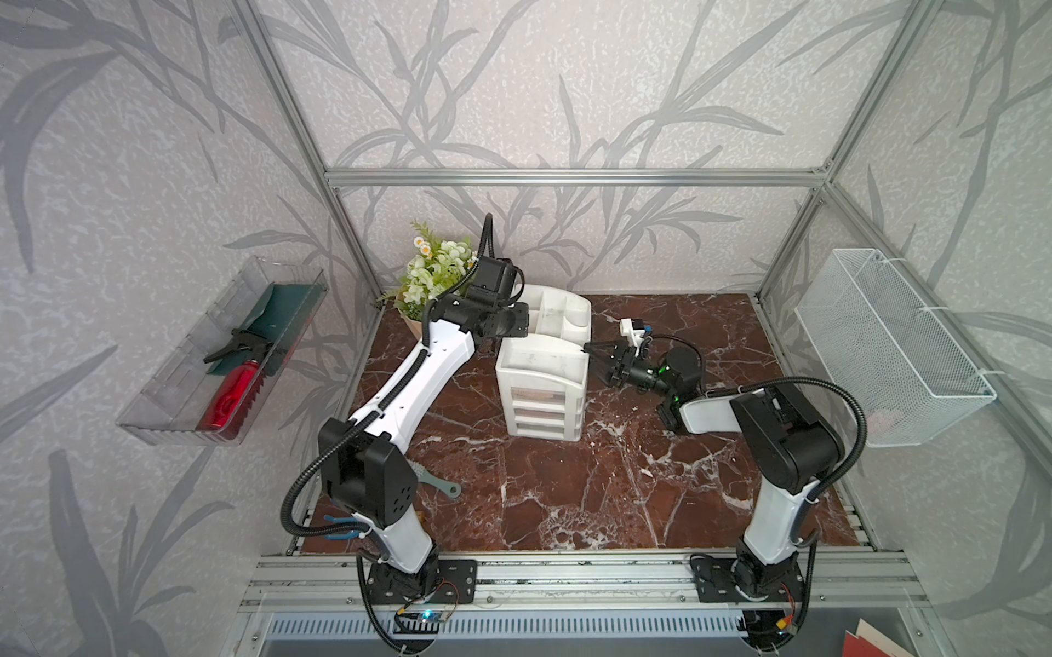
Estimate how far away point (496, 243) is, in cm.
113.7
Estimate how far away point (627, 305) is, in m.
1.215
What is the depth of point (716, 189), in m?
1.018
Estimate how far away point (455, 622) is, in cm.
71.6
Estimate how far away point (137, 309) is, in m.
0.553
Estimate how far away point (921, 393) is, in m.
0.603
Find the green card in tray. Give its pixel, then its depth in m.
(284, 309), 0.777 m
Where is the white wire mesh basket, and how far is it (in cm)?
(913, 368), 61.8 cm
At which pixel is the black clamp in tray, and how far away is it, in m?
(257, 345), 0.666 m
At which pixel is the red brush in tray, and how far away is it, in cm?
(227, 413), 56.6 cm
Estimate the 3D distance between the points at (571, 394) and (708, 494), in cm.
38.3
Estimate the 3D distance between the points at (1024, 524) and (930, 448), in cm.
15.5
